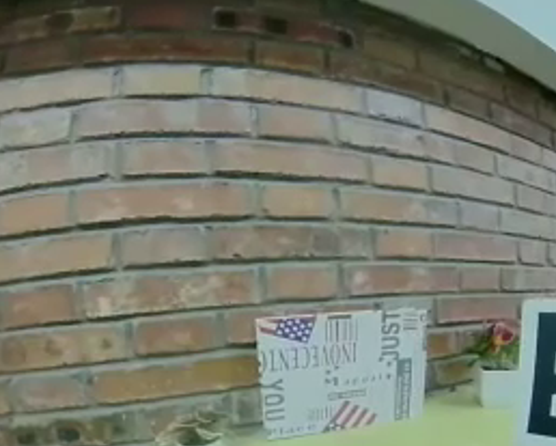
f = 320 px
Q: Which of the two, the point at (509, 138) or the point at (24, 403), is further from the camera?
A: The point at (509, 138)
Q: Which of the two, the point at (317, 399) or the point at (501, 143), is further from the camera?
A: The point at (501, 143)
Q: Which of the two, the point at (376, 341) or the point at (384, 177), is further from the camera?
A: The point at (384, 177)
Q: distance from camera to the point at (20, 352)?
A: 13.8 in
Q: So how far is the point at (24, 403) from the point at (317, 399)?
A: 16.1 in
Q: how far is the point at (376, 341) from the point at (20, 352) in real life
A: 19.3 in
